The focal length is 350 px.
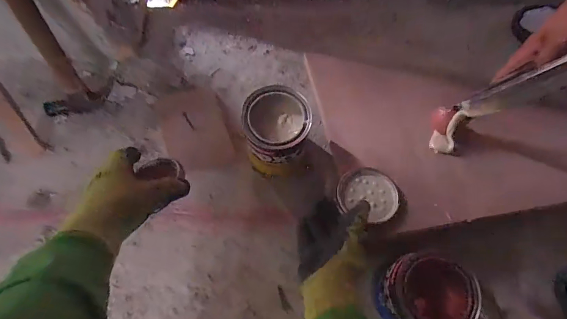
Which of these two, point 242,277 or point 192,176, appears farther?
point 192,176

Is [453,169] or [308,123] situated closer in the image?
[308,123]

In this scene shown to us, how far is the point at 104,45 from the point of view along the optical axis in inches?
25.24

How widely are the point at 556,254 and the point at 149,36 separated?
801 mm

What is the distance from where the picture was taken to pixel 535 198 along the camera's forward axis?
0.55 meters

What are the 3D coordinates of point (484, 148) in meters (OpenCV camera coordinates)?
(0.326, -0.018, 0.567)

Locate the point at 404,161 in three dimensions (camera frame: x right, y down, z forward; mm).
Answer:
(212, 4, 614)

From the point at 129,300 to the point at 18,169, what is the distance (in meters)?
0.30

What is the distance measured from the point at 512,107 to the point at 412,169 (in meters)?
0.18

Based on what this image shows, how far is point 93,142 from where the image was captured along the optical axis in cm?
60.8

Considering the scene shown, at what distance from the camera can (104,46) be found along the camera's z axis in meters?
0.64

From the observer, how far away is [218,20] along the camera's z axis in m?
0.74

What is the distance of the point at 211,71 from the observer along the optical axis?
2.238 ft

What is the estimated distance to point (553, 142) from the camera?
0.53 m

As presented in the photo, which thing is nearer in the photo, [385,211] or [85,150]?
[385,211]

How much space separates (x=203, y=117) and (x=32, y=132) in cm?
28.8

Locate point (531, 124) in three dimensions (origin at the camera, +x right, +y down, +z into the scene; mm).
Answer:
(376, -52, 530)

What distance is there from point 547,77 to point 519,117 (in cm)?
6.6

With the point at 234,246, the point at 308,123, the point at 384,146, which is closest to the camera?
the point at 308,123

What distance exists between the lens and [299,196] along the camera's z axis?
2.007 feet

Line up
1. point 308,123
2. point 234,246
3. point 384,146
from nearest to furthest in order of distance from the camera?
point 308,123 → point 234,246 → point 384,146

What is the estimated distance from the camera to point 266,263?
0.56 meters

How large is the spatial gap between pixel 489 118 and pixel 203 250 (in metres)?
0.50
